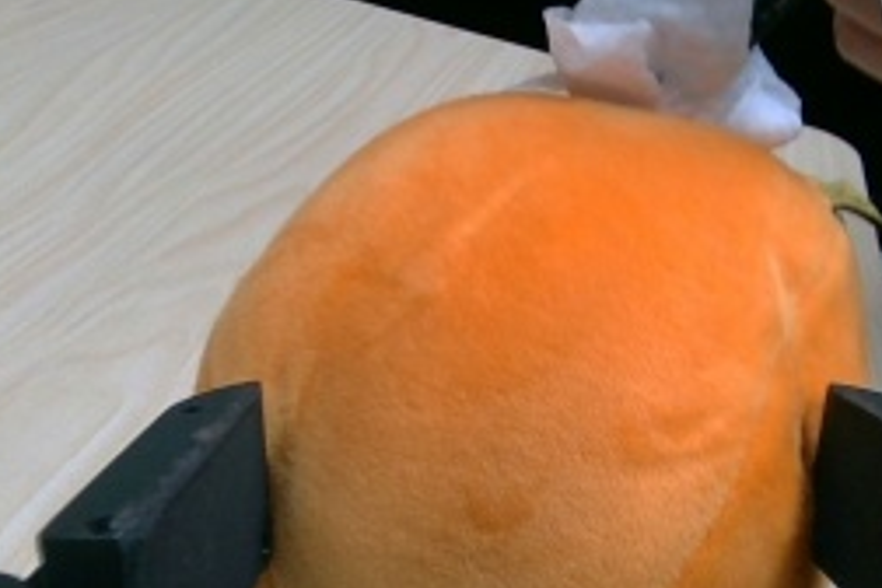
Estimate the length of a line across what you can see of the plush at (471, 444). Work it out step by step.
Real size: about 6.8 cm
Opposite edges: (267, 444), (813, 444)
Size in pixels = 813 - 267 = 546 px
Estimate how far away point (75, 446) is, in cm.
19.2
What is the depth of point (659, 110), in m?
0.126
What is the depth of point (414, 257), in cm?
9.1
